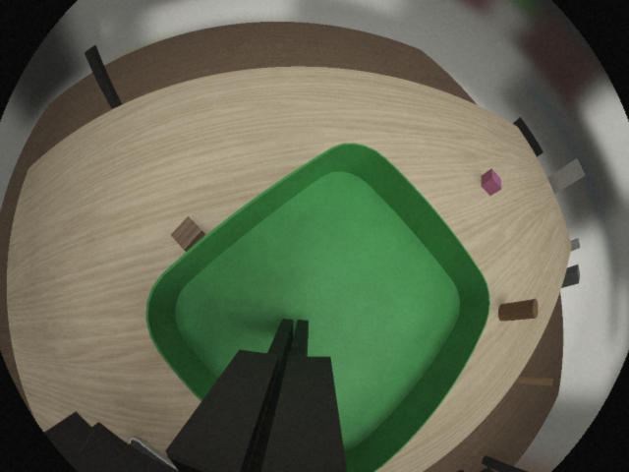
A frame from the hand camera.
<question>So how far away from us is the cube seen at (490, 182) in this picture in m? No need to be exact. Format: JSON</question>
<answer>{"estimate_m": 0.25}</answer>
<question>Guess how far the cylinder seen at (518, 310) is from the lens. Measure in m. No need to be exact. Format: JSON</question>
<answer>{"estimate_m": 0.17}</answer>
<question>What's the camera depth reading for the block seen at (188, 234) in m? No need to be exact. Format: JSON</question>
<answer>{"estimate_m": 0.15}</answer>
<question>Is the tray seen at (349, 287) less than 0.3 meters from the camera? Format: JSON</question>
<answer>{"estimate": true}</answer>
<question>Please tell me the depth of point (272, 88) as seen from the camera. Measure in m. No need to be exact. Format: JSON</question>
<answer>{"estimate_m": 0.24}</answer>
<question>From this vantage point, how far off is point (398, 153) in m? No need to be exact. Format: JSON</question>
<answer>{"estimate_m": 0.24}</answer>
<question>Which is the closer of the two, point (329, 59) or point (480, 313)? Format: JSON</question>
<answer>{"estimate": "point (480, 313)"}</answer>
